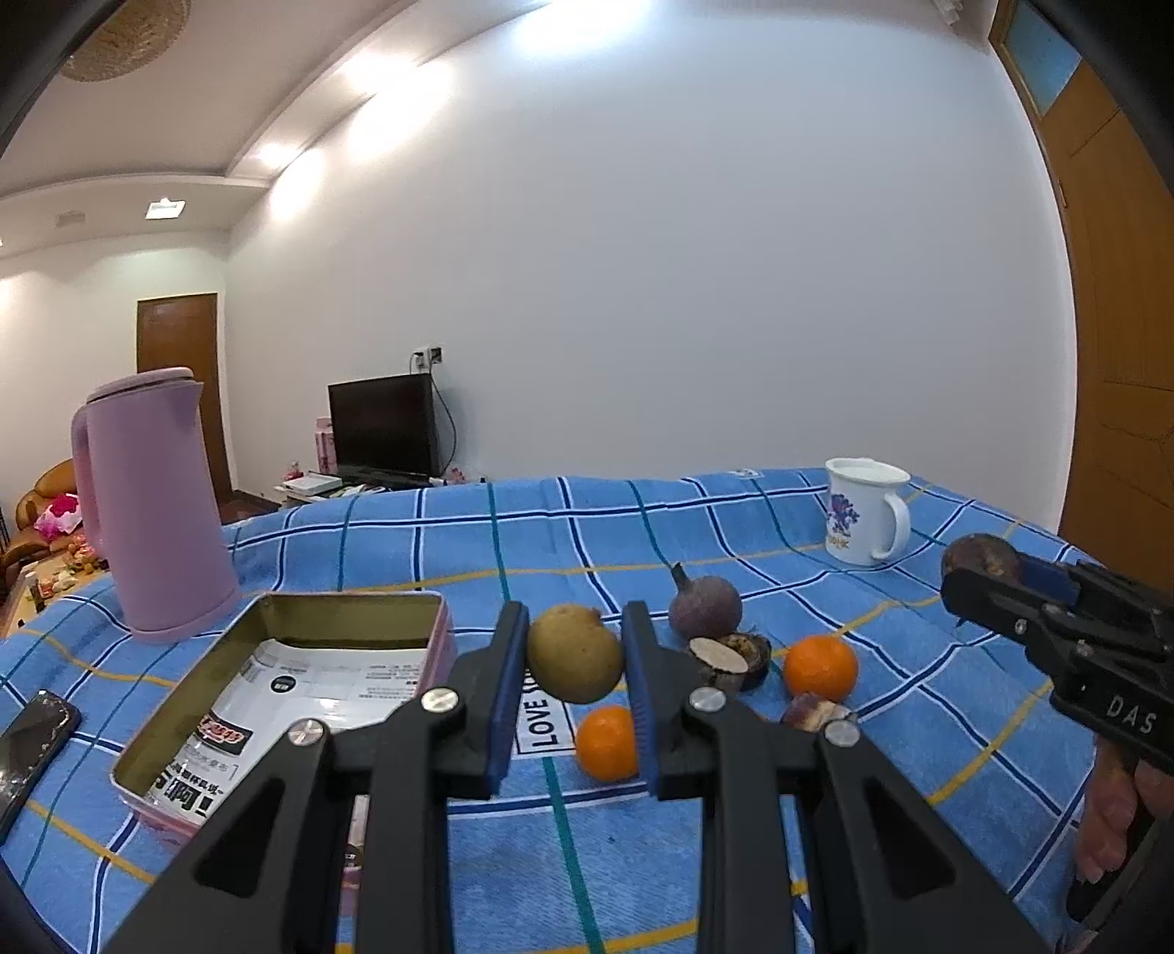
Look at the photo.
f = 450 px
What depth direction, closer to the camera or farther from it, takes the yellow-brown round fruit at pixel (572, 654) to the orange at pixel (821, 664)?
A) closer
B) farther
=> B)
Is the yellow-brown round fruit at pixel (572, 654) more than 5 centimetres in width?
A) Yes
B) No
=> B)
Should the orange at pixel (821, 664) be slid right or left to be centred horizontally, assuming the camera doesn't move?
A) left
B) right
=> A)
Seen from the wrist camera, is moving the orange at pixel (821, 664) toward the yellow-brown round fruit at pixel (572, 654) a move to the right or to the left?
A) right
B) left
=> B)
